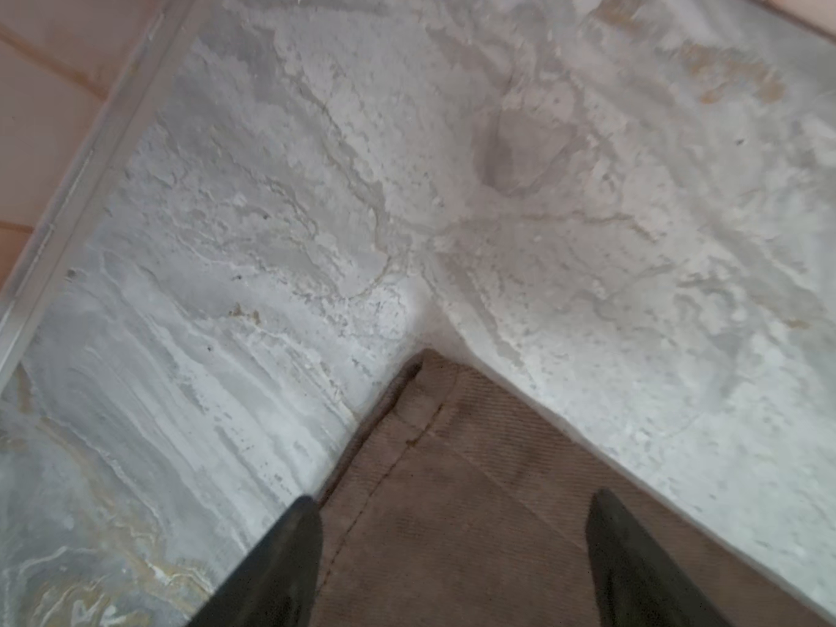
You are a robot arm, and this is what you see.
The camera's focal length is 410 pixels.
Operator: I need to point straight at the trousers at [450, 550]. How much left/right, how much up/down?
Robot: Right 0.0 centimetres, down 5.4 centimetres
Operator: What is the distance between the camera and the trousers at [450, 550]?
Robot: 14.2 centimetres
